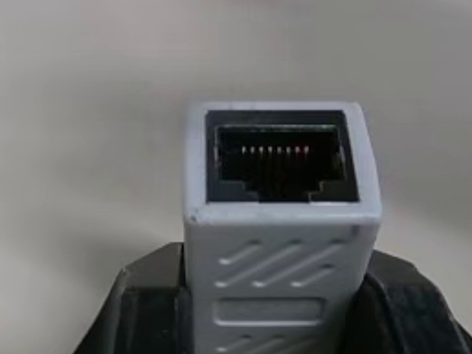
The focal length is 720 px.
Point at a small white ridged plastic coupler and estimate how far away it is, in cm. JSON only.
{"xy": [272, 239], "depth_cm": 7.7}
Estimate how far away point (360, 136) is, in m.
0.08
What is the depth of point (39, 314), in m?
0.11
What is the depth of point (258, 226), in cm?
7.5
